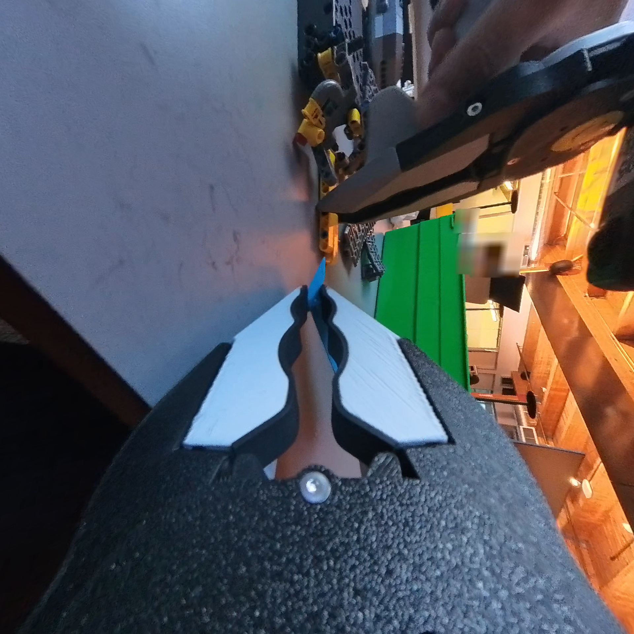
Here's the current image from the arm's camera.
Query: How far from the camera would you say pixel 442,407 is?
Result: About 7.2 cm.
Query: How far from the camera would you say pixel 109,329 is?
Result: About 7.1 cm.
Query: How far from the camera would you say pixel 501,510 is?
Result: About 5.2 cm.
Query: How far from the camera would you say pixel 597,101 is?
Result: About 11.1 cm.
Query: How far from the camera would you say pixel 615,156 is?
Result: About 404.1 cm.
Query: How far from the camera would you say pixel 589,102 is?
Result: About 11.1 cm.
